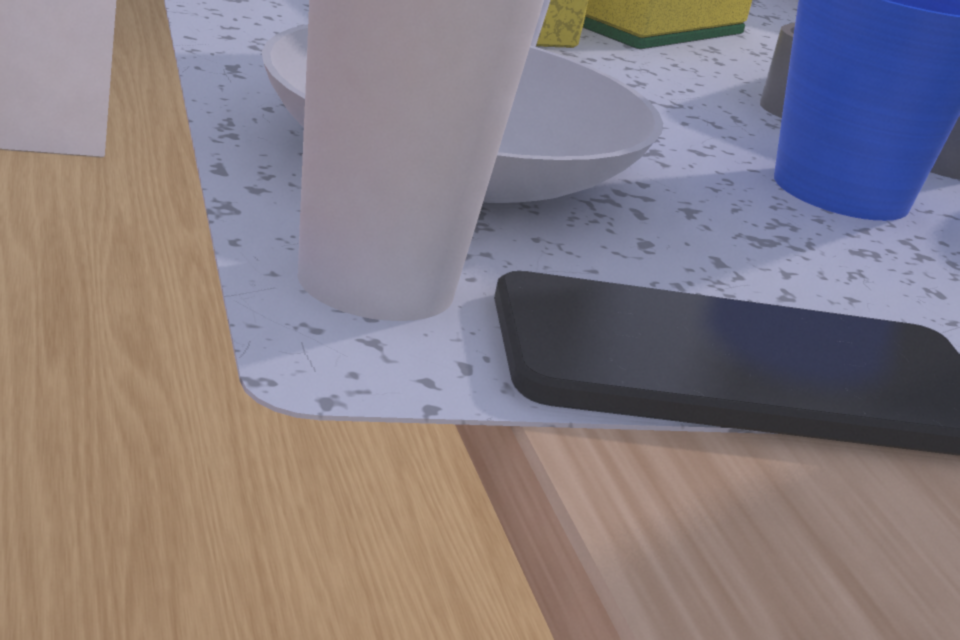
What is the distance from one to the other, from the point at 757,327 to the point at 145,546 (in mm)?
1273

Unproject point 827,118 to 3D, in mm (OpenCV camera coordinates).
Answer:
(132, -77, 541)

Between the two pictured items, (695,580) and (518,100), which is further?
(518,100)

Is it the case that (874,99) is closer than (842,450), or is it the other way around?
(842,450)

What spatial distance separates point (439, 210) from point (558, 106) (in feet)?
0.607

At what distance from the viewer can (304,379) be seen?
0.362m

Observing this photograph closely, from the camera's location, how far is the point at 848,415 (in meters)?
0.383

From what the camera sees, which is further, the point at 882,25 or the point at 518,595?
the point at 518,595

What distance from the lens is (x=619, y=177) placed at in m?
0.546

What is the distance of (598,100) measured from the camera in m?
0.550

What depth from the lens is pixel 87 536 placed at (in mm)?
1582

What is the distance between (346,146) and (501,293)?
0.068 m

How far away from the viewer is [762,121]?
2.142ft

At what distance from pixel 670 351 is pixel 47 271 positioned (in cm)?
187.2

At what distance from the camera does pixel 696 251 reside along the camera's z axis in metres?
0.492

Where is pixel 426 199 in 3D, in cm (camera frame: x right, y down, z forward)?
(-1.4, -3.2, 38.2)

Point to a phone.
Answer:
(729,362)

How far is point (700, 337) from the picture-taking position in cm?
41.0
